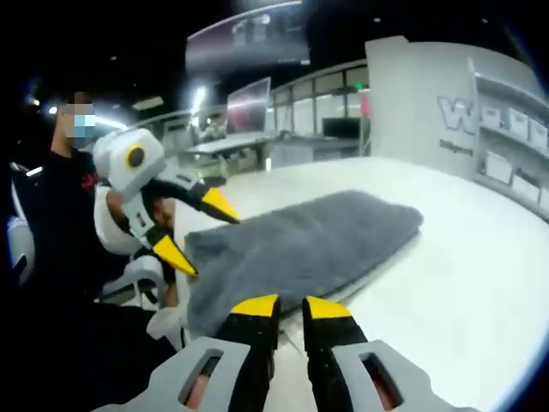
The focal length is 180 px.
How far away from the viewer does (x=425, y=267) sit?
0.179m

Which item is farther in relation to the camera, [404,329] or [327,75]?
[327,75]

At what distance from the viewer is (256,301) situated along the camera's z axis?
0.095 meters

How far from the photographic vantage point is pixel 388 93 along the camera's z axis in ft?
6.194

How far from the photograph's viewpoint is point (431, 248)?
8.28 inches

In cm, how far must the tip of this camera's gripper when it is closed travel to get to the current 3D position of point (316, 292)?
3.1

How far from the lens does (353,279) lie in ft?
0.539

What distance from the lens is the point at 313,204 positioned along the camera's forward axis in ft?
1.010

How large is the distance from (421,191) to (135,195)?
65.1 cm

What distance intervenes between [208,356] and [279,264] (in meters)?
0.131

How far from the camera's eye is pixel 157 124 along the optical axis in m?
3.698

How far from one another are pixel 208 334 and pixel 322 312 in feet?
0.299

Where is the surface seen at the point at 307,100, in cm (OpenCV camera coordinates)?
(53.9, -289.7, 398.0)

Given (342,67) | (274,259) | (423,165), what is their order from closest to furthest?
(274,259), (423,165), (342,67)

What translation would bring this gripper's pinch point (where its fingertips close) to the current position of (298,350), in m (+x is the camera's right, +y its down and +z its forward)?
(-0.002, 0.055, -0.011)

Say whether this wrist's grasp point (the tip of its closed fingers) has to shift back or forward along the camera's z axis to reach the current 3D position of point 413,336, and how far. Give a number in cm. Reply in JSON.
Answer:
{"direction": "back", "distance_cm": 2.3}

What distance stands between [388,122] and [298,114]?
2876 mm

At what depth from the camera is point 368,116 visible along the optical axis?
223.3 cm

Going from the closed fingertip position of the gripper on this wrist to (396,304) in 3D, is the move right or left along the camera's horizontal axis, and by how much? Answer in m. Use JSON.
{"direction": "right", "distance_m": 0.100}

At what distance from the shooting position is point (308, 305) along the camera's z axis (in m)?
0.095

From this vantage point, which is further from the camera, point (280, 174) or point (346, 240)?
point (280, 174)

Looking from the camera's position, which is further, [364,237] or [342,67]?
[342,67]

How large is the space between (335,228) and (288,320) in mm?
136

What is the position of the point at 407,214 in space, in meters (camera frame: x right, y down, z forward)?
(0.195, 0.000, 0.245)

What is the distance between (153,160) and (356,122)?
9.954 ft

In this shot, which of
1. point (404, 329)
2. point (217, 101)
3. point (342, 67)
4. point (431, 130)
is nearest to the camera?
point (404, 329)

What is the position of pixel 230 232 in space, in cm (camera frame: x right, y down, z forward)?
(-7.6, 2.4, 23.8)
